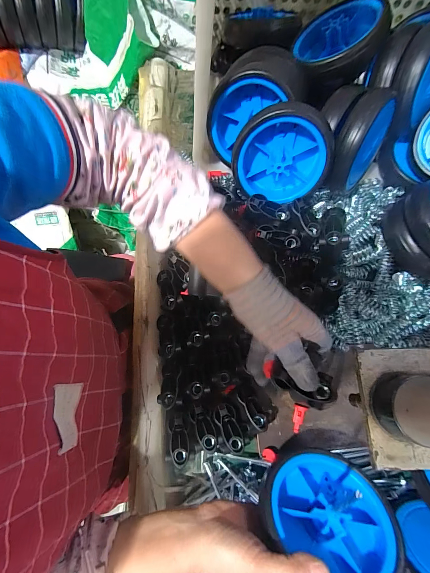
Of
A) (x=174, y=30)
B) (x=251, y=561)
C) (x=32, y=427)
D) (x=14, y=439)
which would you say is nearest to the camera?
(x=14, y=439)

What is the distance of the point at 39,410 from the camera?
8.60 inches

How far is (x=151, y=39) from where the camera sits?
0.571m

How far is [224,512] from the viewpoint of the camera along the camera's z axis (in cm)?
27.1

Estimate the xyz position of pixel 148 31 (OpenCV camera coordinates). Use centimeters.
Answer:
(-13.7, -49.4, 56.5)

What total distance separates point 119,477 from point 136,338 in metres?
0.232

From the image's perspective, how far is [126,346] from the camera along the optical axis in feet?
1.316

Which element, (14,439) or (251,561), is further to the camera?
(251,561)

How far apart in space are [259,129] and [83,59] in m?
0.545

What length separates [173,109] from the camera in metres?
0.551

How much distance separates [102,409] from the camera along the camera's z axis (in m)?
0.303

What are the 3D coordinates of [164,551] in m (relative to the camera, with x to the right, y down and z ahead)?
(-0.050, 0.258, 0.241)

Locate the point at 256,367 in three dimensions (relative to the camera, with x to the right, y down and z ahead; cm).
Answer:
(4.7, 9.9, 32.1)

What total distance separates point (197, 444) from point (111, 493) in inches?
8.26

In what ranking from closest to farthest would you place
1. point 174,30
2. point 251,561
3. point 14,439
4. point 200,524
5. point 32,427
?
point 14,439 → point 32,427 → point 251,561 → point 200,524 → point 174,30

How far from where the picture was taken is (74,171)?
253 mm

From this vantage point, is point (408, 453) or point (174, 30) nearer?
point (408, 453)

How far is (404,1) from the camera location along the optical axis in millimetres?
556

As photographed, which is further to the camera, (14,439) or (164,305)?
(164,305)

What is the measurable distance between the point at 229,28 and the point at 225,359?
536 mm

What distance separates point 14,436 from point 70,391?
74 mm

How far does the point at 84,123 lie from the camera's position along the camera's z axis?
256mm

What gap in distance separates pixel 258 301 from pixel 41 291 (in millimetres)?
205
